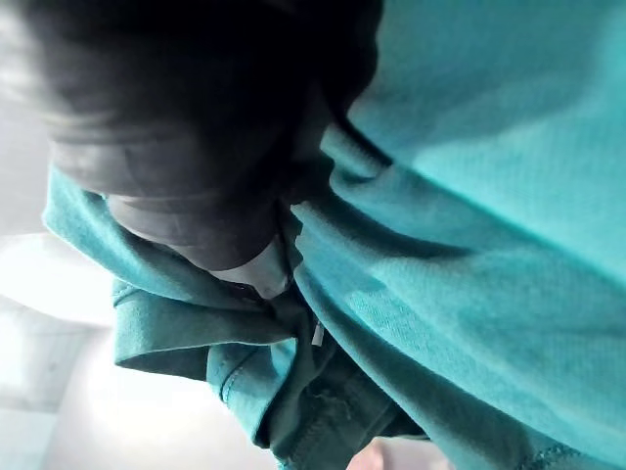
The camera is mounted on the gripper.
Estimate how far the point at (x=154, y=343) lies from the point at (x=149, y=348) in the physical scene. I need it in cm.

0.2 centimeters

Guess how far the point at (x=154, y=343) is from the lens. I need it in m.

0.096 meters

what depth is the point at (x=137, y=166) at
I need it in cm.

5.3 centimeters

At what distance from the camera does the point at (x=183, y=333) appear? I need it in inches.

3.8 inches

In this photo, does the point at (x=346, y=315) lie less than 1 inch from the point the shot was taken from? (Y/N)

N

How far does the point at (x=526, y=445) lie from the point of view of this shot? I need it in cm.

8.1 centimeters

